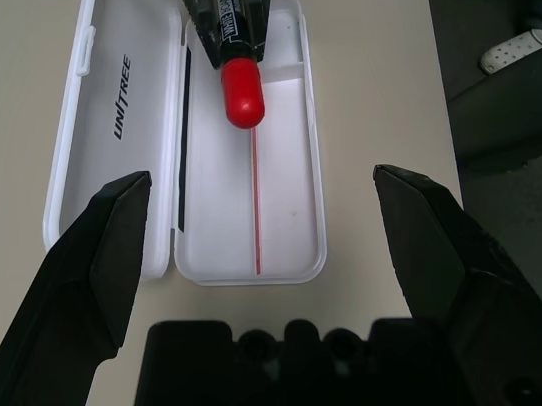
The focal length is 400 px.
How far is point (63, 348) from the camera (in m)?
0.07
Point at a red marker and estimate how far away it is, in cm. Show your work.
Pixel: (240, 73)
Opposite edges: (221, 56), (252, 51)
Span in pixels = sqrt((252 - 221)^2 + (56 - 51)^2) = 31 px
Physical span: about 1.5 cm
Distance from the camera = focal length * physical span / span in pixels = 400 * 1.5 / 31 = 19.4 cm
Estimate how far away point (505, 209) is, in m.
0.88
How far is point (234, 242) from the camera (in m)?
0.24
